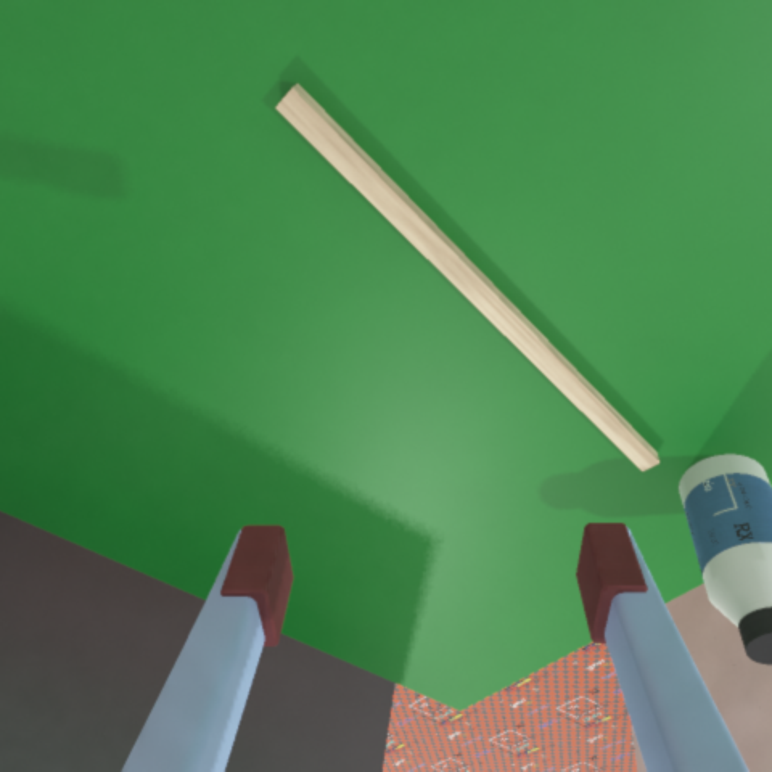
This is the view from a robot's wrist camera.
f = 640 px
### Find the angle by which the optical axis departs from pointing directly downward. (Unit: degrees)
40

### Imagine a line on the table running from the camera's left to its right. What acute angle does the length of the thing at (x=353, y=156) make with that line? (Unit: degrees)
43

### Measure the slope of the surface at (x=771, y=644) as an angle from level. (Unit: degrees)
0

